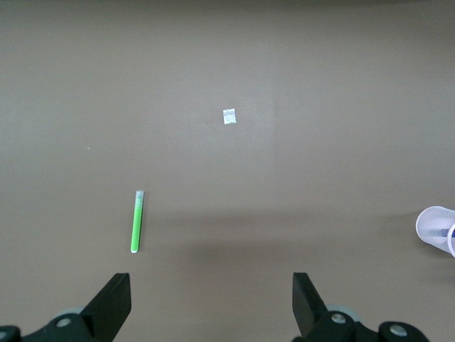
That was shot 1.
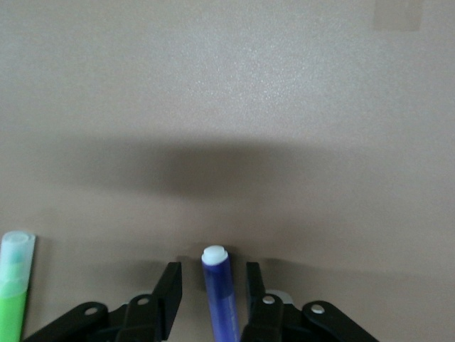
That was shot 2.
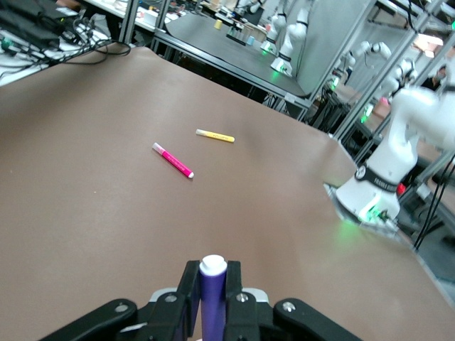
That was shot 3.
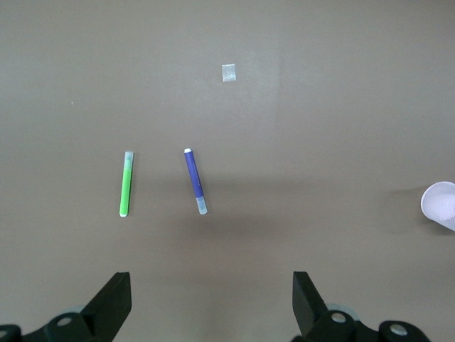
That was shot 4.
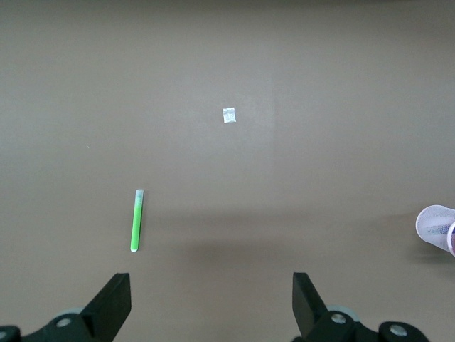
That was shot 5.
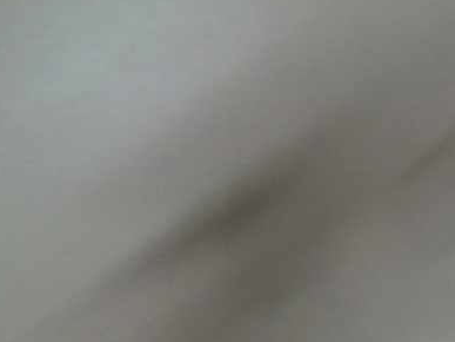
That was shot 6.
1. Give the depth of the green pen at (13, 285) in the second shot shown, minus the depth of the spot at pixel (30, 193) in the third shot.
-28.4 centimetres.
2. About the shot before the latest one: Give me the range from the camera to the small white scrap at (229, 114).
56.9 centimetres.
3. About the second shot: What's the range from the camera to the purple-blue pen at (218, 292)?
15.6 centimetres.
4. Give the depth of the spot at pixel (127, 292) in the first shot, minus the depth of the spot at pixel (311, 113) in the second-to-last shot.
-41.9 centimetres.
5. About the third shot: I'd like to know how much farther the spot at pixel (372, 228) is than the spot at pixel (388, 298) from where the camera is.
23.9 centimetres.
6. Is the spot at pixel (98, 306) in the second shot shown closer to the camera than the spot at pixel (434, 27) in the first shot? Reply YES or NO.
YES.
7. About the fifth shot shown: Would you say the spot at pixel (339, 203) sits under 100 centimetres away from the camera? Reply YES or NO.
YES.
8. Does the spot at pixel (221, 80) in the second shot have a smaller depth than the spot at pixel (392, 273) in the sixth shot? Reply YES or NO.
YES.
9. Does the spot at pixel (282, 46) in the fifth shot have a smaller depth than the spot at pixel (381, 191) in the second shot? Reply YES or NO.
NO.
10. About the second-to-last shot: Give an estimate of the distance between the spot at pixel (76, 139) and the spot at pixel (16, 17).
27.6 centimetres.
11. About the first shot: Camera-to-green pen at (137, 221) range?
58.1 centimetres.
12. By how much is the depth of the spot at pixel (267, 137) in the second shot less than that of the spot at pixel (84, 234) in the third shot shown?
28.0 centimetres.
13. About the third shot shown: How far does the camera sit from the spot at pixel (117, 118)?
74.7 centimetres.
